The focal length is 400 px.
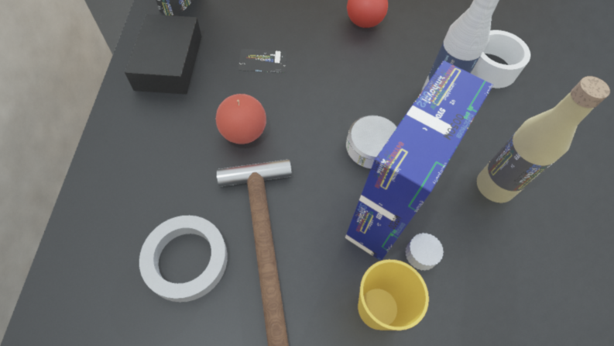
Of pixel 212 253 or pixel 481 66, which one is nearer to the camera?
pixel 212 253

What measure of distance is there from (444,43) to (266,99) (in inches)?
11.85

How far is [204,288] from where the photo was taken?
510mm

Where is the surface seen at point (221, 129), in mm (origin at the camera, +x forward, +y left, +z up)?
(603, 131, 67)

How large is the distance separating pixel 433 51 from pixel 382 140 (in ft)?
0.867

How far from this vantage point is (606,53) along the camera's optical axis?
782mm

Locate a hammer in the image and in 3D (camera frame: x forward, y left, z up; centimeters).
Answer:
(264,245), at (53.9, 5.8, -9.8)

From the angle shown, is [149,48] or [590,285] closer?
[590,285]

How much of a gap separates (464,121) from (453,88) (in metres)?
0.044

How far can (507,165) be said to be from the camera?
547mm

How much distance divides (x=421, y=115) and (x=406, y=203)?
0.092m

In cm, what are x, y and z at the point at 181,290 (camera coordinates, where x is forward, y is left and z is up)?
(50.7, 16.0, -14.9)

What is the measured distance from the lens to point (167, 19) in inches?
27.90

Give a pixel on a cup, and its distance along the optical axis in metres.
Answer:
(392, 296), 0.535 metres

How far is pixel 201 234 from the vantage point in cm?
55.8

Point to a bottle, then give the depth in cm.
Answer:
(471, 27), 55.9 cm

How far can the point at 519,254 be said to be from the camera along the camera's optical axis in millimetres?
576

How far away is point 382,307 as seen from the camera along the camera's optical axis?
1.734 feet

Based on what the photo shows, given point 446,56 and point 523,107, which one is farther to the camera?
point 523,107

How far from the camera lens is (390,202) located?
1.394 feet
